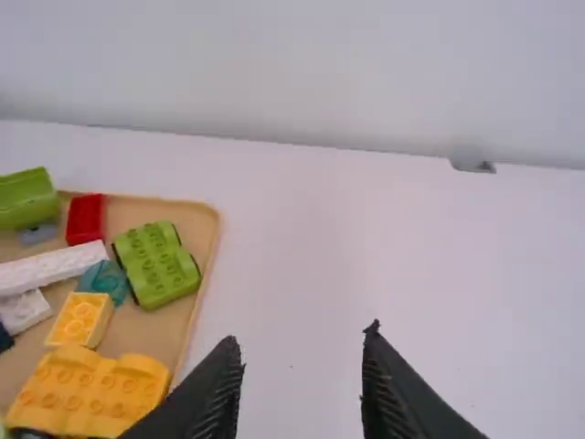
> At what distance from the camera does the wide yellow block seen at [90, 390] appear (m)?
0.251 metres
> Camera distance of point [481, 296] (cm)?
36.6 centimetres
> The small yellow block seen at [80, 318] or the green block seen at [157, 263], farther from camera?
the green block
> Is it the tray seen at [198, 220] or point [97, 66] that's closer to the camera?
the tray seen at [198, 220]
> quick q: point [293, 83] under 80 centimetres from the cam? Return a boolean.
true
